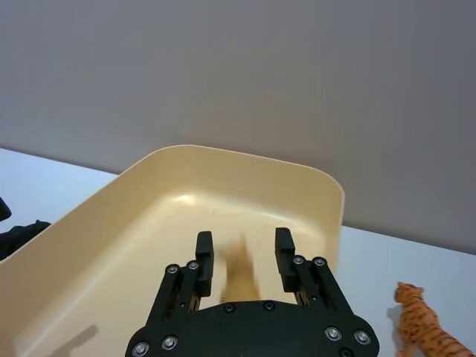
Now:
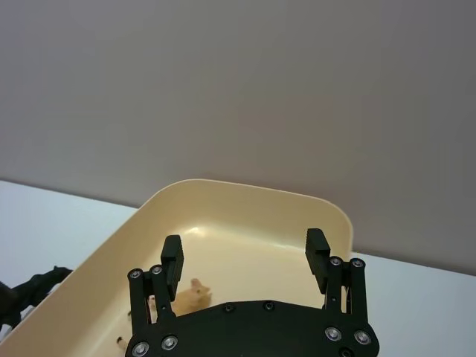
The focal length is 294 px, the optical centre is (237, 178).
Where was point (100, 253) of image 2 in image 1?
[87, 205]
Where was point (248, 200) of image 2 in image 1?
[242, 168]
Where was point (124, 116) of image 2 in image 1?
[120, 74]
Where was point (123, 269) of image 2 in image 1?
[110, 227]
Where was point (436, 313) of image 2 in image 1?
[418, 282]
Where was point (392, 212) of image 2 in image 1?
[382, 185]
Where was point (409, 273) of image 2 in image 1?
[394, 247]
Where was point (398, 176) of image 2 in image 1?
[392, 147]
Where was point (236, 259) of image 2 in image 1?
[225, 227]
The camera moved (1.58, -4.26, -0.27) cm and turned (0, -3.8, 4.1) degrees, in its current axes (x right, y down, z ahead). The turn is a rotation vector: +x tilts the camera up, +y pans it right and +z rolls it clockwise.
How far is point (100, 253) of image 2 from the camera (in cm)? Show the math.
In image 1: (87, 205)
Lens distortion: small
Corrected for the turn = (87, 205) rotated by (0, 3.8, -4.1) degrees = (113, 214)
Shift in y = 214 - 253 = -39 px
Pixels from centre = 214 - 178 = 36 px
Depth = (focal length * move down - pixels from centre * move ahead) / shift = (294 * (-4.26) - 36 * (-0.27)) / (-39) = (-1252.44 - (-9.72)) / (-39) = -1242.72 / (-39) = 31.9 cm
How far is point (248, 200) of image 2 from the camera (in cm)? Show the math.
In image 1: (242, 168)
Lens distortion: small
Corrected for the turn = (242, 168) rotated by (0, 3.8, -4.1) degrees = (261, 167)
Shift in y = 167 - 200 = -33 px
Pixels from centre = 167 - 178 = -11 px
Depth = (focal length * move down - pixels from centre * move ahead) / shift = (294 * (-4.26) - (-11) * (-0.27)) / (-33) = (-1252.44 - 2.97) / (-33) = -1255.41 / (-33) = 38.0 cm
